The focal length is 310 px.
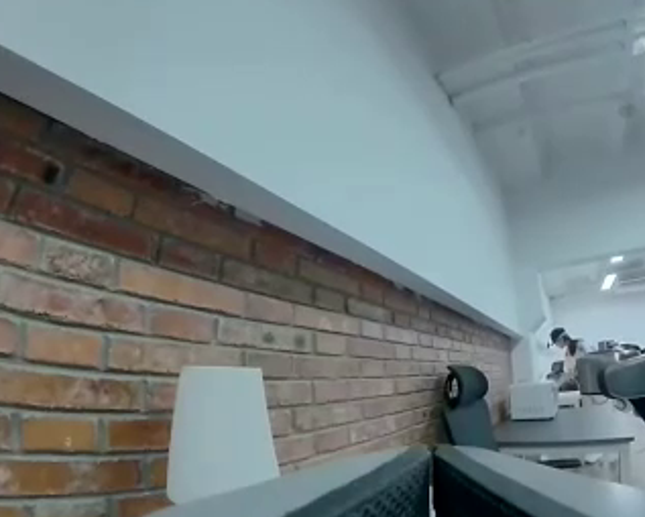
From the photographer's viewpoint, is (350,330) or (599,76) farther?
(599,76)

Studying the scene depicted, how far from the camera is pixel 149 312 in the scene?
505mm

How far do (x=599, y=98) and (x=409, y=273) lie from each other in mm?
2448

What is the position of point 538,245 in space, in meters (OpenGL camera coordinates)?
(2.146, 0.185, -2.604)

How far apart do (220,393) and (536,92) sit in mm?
2722

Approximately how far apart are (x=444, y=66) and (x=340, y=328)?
2.05m

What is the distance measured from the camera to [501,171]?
2.80 meters

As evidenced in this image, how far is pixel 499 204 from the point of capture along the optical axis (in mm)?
2687

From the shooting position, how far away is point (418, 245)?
39.18 inches

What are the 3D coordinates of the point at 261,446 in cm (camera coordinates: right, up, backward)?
(-9.5, -24.7, -38.4)

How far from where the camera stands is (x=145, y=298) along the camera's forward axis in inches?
19.90

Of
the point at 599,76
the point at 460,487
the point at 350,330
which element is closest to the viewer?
the point at 460,487

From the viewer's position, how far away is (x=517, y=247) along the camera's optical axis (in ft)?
9.04

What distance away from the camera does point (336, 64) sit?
2.760ft

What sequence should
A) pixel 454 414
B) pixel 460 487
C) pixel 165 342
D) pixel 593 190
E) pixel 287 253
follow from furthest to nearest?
pixel 593 190 > pixel 454 414 > pixel 287 253 > pixel 165 342 > pixel 460 487

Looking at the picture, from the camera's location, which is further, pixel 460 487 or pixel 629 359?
pixel 629 359

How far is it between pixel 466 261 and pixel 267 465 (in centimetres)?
131.8

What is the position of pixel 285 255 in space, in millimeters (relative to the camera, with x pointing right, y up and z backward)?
(-87, 8, -756)

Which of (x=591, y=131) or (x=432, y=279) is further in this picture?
(x=591, y=131)

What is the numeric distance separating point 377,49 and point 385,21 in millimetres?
322

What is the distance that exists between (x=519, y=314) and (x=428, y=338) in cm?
194.7

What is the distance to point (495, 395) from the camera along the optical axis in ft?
5.92

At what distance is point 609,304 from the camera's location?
320.8 centimetres
